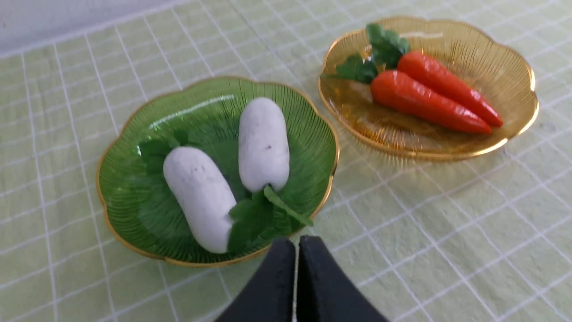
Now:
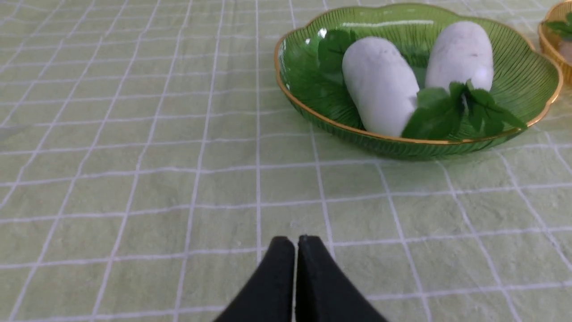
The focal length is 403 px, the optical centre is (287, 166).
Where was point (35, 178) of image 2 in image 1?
out of view
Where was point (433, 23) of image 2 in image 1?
[235, 97]
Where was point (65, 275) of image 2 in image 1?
out of view
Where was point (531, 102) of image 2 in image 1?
[324, 166]
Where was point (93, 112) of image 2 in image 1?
out of view
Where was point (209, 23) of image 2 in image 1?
[20, 134]
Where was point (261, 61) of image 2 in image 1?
[88, 175]
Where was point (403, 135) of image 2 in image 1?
[228, 247]
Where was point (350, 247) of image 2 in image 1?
out of view
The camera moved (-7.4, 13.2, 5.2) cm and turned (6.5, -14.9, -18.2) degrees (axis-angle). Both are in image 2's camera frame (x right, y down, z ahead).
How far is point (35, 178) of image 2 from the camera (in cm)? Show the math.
In image 1: out of view, so can't triangulate
Estimated depth ≈ 32.3 cm
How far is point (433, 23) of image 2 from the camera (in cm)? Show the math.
In image 1: (235, 97)
Lens distortion: small
With the camera's turn undone = (235, 97) rotated by (-6.5, 14.9, 18.2) degrees = (356, 146)
Shift in y = 146 - 23 = 123 px
Pixels from centre = 146 - 166 = -20 px
Depth = (focal length × move down - pixels from centre × move ahead) / shift = (403 × 13.2 - (-20) × 5.2) / 123 = (5319.6 - (-104)) / 123 = 5423.6 / 123 = 44.1 cm
